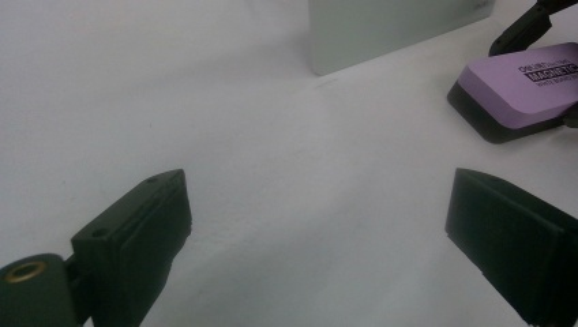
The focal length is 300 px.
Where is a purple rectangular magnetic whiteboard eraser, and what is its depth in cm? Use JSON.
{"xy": [513, 96], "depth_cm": 17.0}
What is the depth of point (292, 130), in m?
0.177
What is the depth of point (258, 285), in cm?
12.6
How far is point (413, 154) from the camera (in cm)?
17.6
